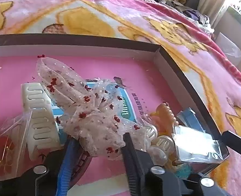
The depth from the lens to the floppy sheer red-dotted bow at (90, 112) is 11.3 cm.
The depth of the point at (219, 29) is 144.0 cm.
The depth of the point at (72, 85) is 12.1 cm.
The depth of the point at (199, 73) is 37.3 cm.
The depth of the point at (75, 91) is 12.0 cm.
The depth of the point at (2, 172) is 9.2 cm.
